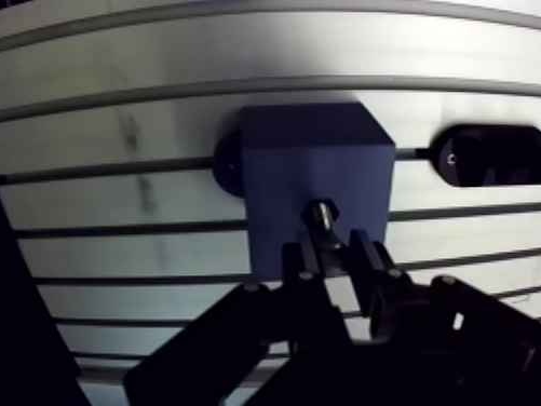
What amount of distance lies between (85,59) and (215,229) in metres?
0.150

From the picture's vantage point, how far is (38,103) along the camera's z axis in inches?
9.69

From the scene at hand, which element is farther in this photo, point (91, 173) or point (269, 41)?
point (91, 173)

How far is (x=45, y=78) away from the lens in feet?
0.765

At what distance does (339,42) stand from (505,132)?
0.136 meters

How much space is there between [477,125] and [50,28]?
294mm

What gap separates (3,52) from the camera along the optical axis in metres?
0.220

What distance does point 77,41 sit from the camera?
0.732 feet

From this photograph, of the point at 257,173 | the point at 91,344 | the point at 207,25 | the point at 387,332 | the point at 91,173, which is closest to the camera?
the point at 387,332

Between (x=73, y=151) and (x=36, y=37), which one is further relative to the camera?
(x=73, y=151)

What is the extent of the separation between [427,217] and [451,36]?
0.137 m

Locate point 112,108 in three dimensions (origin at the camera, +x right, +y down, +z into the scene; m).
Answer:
(-0.100, -0.061, 0.247)

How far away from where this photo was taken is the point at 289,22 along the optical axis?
226 millimetres

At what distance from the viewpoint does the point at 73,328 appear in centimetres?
34.9

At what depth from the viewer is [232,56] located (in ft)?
0.772

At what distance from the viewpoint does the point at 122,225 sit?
300 millimetres

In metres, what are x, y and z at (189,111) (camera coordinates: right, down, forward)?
(-0.050, -0.057, 0.252)

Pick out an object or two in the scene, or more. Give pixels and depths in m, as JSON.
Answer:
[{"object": "blue block", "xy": [291, 173], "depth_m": 0.198}]
